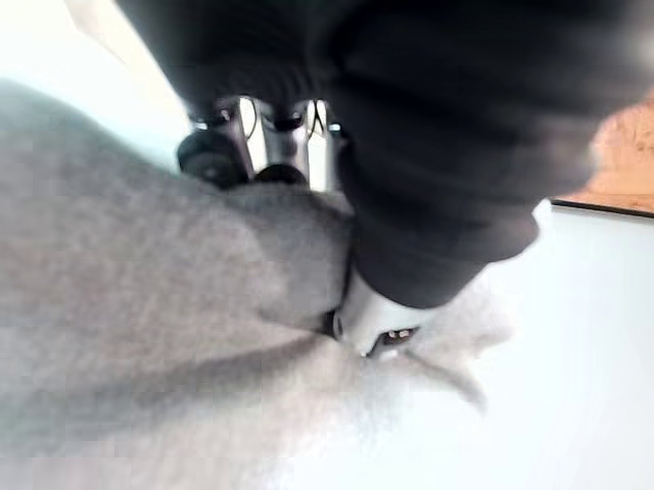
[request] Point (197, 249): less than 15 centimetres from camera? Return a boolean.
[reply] true
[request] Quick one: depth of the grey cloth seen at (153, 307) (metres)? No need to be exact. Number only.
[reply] 0.10
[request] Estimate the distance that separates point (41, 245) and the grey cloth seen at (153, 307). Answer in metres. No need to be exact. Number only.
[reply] 0.03
